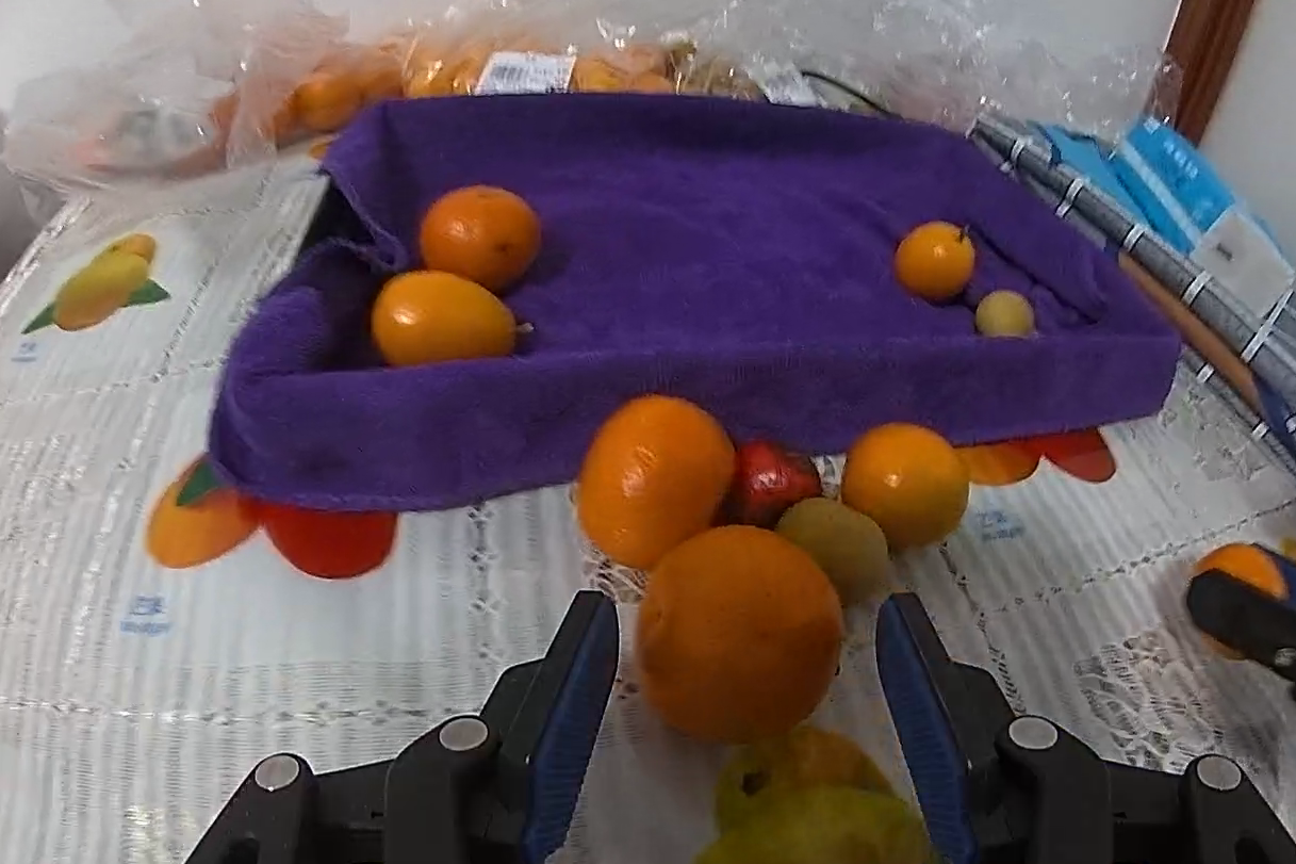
Jaw opening for the large orange at (737, 646)?
[1] 1.0 inches [2] 0.7 inches [3] 2.1 inches [4] 1.5 inches
4
Tell me how far it is between the large orange at (737, 646) and the purple towel at (714, 261).
[1] 2.3 inches [2] 6.9 inches [3] 4.0 inches
2
